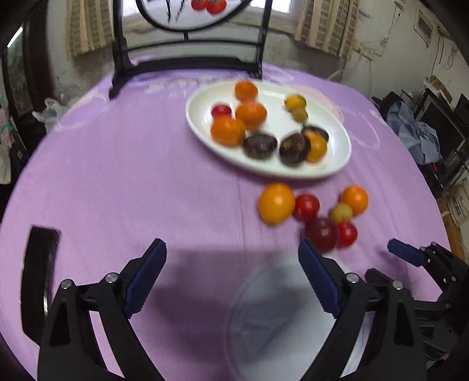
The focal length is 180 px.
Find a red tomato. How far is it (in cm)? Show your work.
Position in the image: (307, 204)
Edge pixels: (304, 221), (309, 194)
Apparent size = sqrt((309 - 304)**2 + (221 - 194)**2) = 27 px
Physical size ~ 2.7 cm
Distance from the camera = focal length * physical size / apparent size = 180 * 2.7 / 27 = 18.0 cm
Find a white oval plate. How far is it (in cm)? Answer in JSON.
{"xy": [280, 124], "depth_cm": 27.2}
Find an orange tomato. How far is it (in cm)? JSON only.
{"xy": [354, 196], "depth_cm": 17.6}
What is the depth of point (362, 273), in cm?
15.0
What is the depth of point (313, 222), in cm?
15.4
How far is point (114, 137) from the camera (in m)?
0.23
